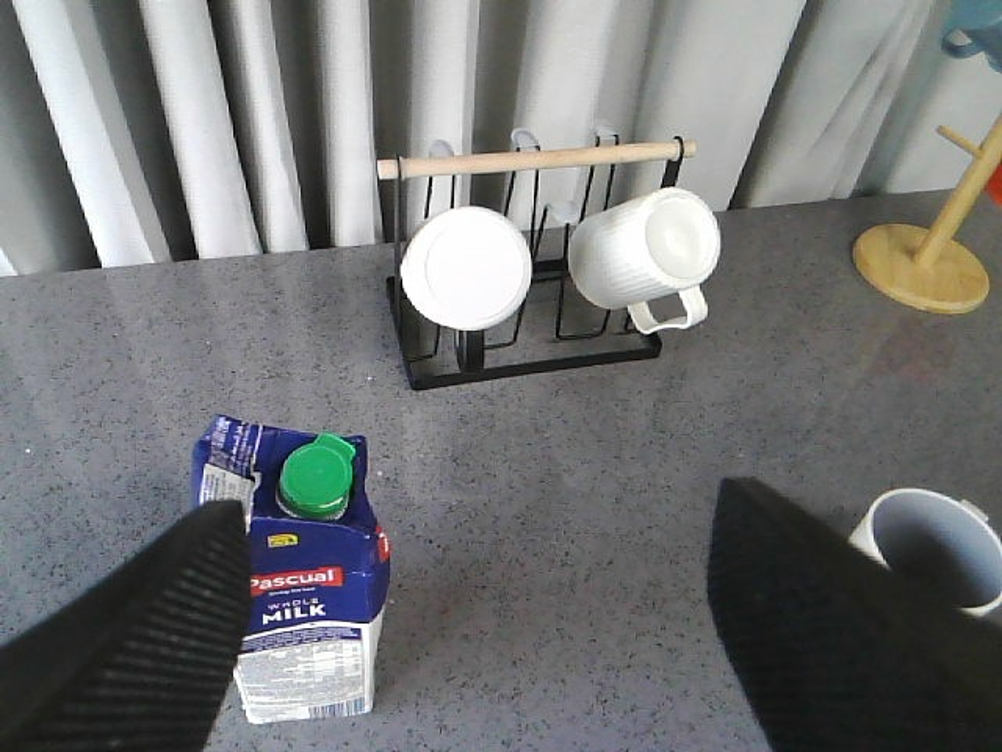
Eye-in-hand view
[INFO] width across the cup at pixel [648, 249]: 11.8 cm.
